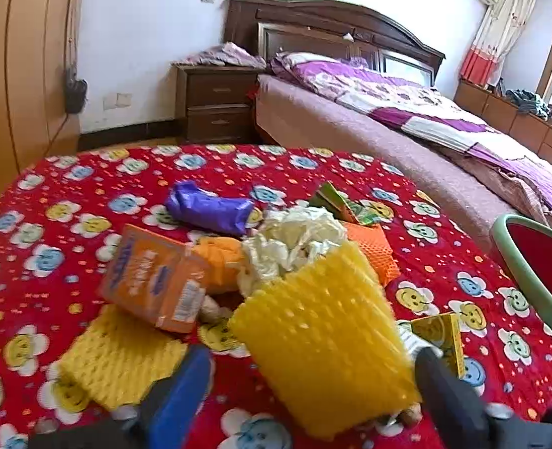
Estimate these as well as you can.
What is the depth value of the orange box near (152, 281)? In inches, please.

about 5.7 in

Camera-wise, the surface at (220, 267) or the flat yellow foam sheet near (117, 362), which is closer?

the flat yellow foam sheet near (117, 362)

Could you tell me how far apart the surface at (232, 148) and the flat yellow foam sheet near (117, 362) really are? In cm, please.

about 32.8 cm

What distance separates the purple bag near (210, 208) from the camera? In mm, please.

about 257 mm

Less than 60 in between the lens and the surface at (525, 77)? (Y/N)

N

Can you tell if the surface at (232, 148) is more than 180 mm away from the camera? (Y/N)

Y

